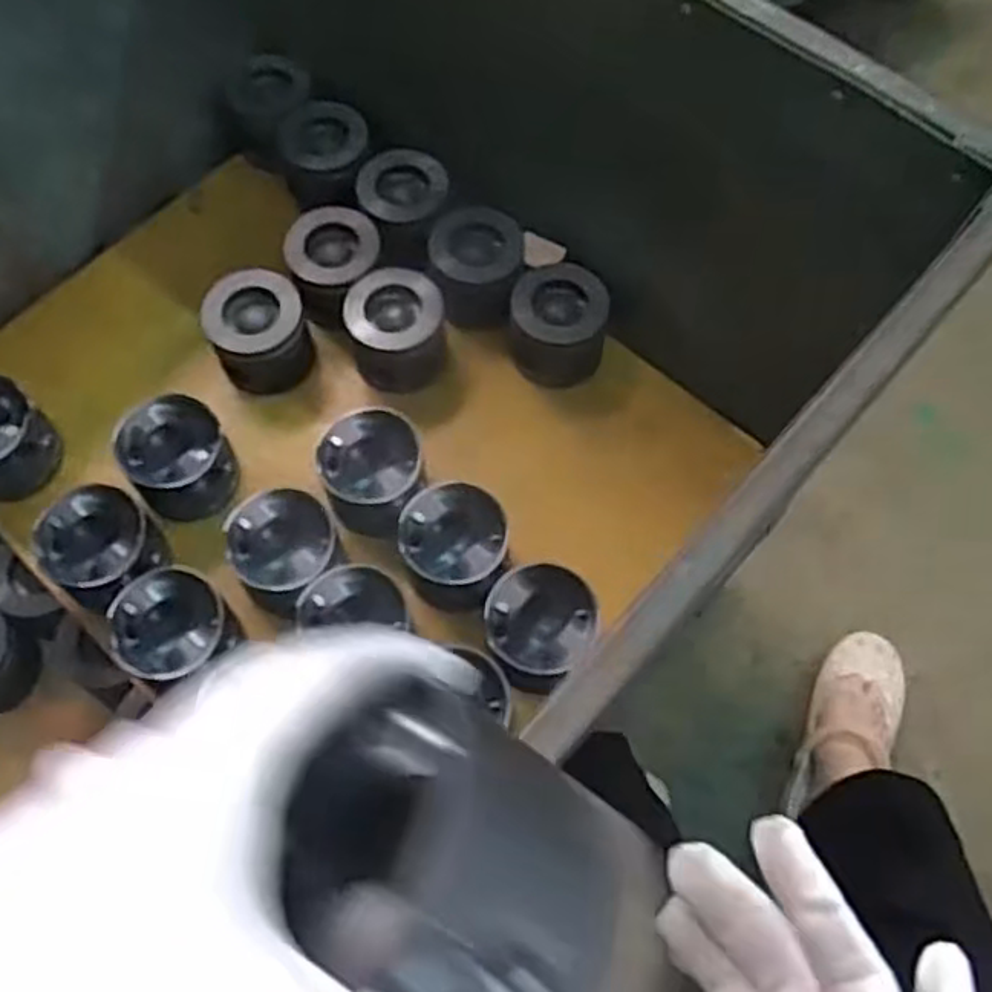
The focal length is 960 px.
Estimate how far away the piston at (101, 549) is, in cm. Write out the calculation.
Edge pixels: (48, 578), (140, 505)
True size ≈ 9.8 cm
Apparent size = √((140 − 48)² + (578 − 505)²) = 117 px
Depth = focal length × true size / apparent size = 960 × 9.8 / 117 = 80.4 cm
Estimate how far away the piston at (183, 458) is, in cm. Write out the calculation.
Edge pixels: (148, 400), (209, 517)
True size ≈ 11.6 cm
Apparent size = √((209 − 148)² + (517 − 400)²) = 132 px
Depth = focal length × true size / apparent size = 960 × 11.6 / 132 = 84.4 cm
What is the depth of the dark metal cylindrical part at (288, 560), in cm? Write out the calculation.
Edge pixels: (319, 501), (245, 590)
True size ≈ 9.7 cm
Apparent size = √((319 − 245)² + (590 − 501)²) = 116 px
Depth = focal length × true size / apparent size = 960 × 9.7 / 116 = 80.3 cm
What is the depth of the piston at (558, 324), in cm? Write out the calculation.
Edge pixels: (558, 263), (558, 387)
True size ≈ 11.6 cm
Apparent size = 387 − 263 = 124 px
Depth = focal length × true size / apparent size = 960 × 11.6 / 124 = 89.8 cm
